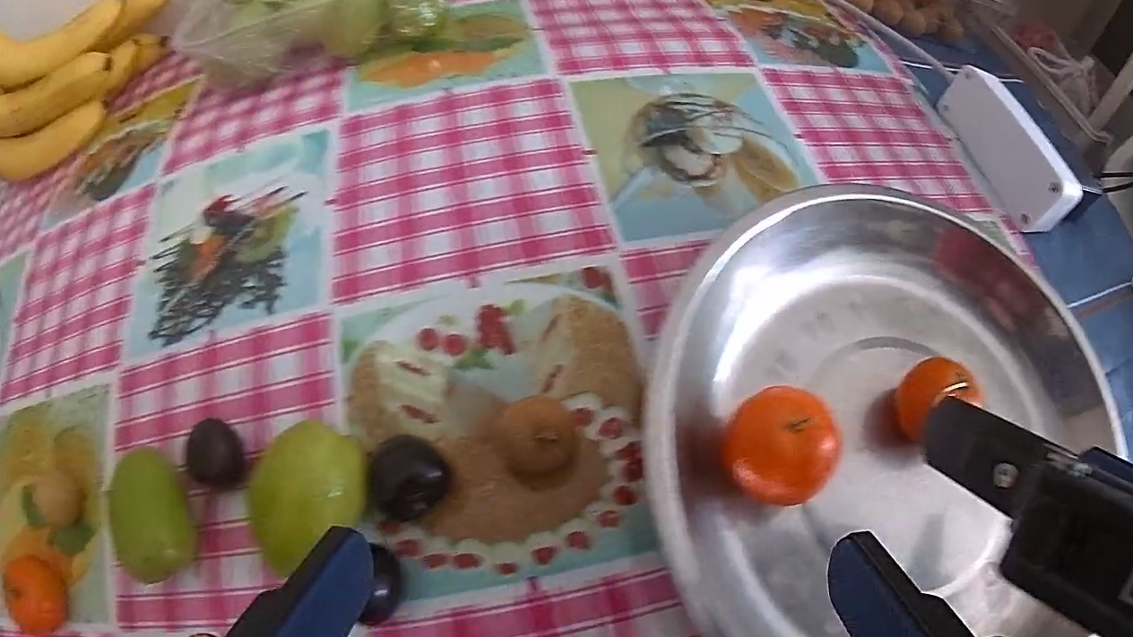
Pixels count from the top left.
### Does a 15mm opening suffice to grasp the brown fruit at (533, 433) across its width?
no

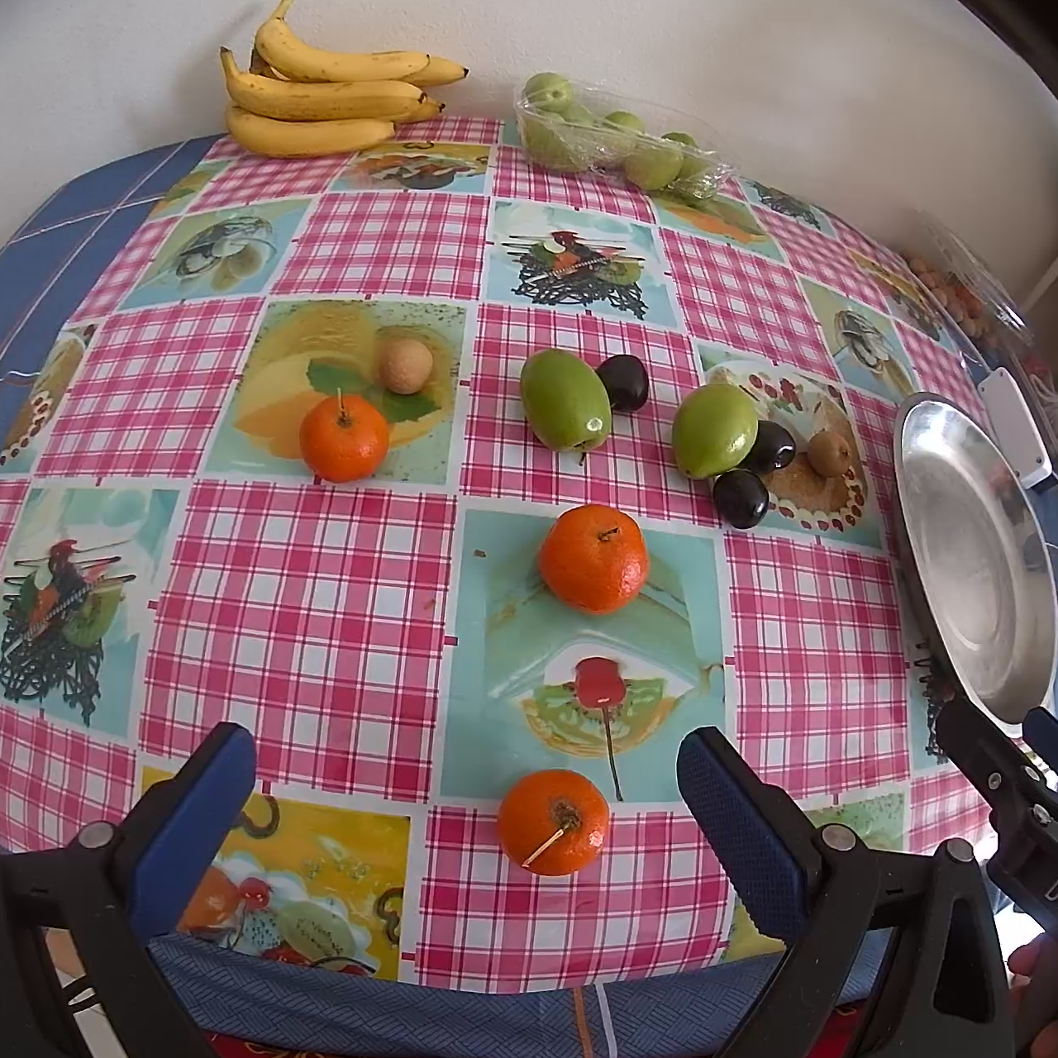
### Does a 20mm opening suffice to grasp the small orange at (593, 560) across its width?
no

